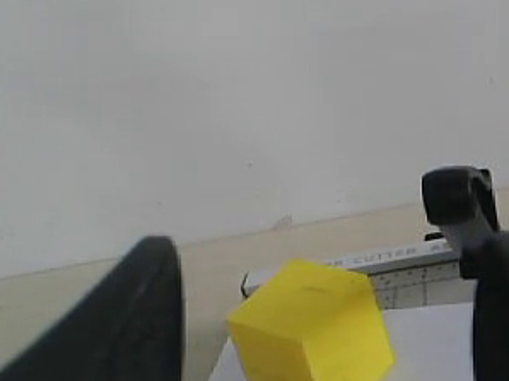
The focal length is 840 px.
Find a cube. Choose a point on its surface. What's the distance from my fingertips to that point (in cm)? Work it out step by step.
Where the fingertips would meet: at (328, 291), depth ≈ 12.0 cm
Cube: at (310, 335), depth ≈ 44.4 cm
Forward = object depth − fingertip depth = 44.4 − 12.0 = 32.4 cm
Right of the fingertips ≈ -1.1 cm
Down from the fingertips ≈ 10.9 cm
Total distance = √(forward² + right² + down²) = √(32.4² + (-1.1)² + 10.9²) = 34.2 cm
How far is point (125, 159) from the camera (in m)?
0.77
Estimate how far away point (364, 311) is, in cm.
47.4
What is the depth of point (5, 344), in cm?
71.9
